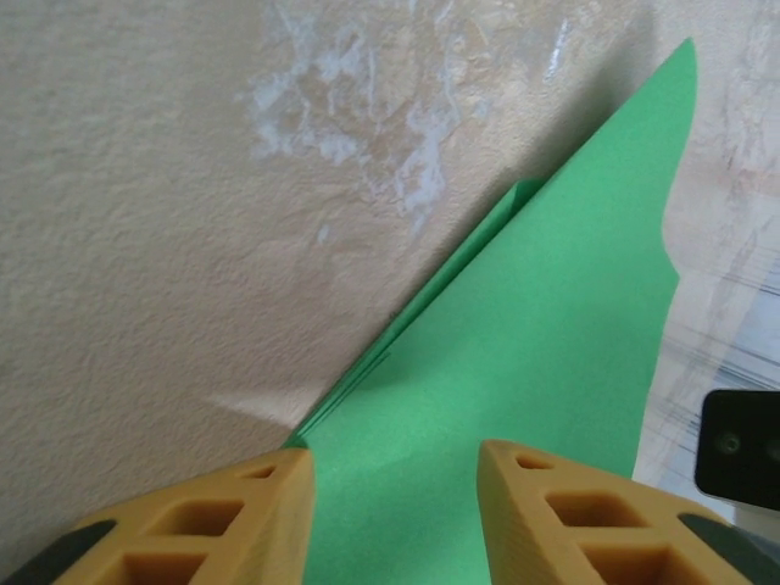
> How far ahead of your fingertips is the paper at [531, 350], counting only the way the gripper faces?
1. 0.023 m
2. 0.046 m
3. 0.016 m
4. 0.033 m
2
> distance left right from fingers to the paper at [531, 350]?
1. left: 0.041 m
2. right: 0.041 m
2
